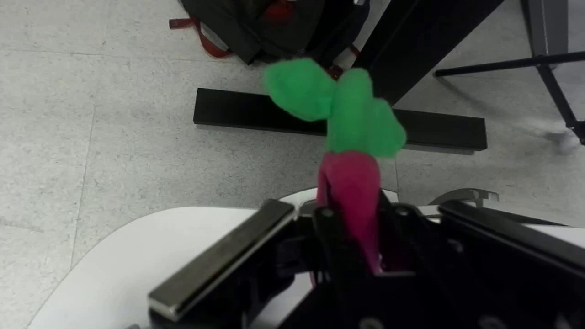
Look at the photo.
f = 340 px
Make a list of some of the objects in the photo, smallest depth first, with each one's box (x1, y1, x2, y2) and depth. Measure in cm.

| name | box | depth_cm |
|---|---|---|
| black metal stand | [193, 0, 503, 154] | 38.9 |
| black backpack | [170, 0, 369, 68] | 69.1 |

